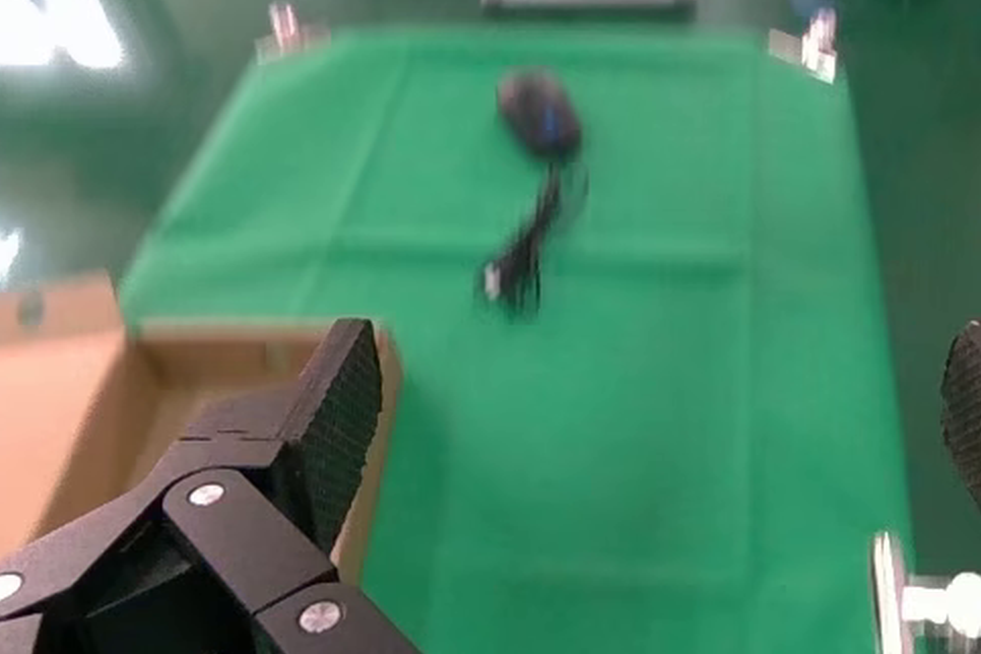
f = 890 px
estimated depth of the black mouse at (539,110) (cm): 76.9
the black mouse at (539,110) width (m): 0.057
